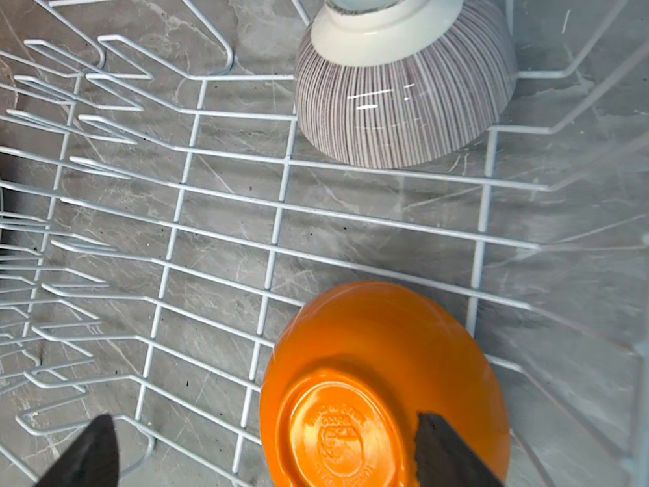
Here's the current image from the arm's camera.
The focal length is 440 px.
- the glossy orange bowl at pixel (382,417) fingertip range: 7.8 cm.
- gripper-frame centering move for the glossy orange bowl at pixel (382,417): 4.3 cm right and 5.0 cm down.
